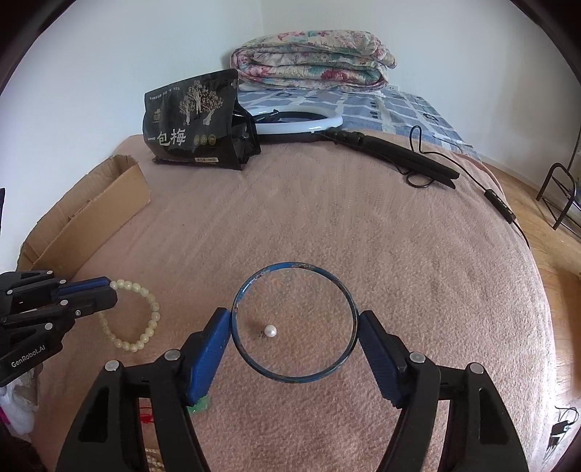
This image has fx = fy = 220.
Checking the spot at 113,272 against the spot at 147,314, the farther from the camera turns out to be the spot at 113,272.
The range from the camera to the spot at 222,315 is 10.7 centimetres.
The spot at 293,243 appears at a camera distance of 20.5 centimetres.
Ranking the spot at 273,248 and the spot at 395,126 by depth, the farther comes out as the spot at 395,126.
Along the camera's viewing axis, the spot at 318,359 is 13.8 centimetres out.
